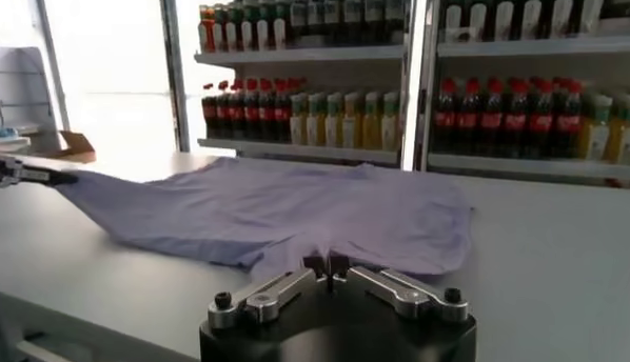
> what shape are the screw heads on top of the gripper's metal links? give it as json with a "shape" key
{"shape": "round"}
> Which one is deeper in the image, the surface at (623, 255) or the surface at (116, 122)?
The surface at (116, 122)
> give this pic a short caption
robot grippers handling laundry near drink shelves
> How far does the surface at (373, 55) sit from the surface at (38, 13)? No need to be exact.
About 283 cm
> What's the depth to the surface at (546, 51)? No need to be exact.
About 102 cm
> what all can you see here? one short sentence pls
a purple garment on a white table, robot grippers, shelves full of bottled drinks, and a bit of brown cardboard.
> What's the camera depth reading for the shirt at (282, 210)? No need to be exact.
About 54 cm
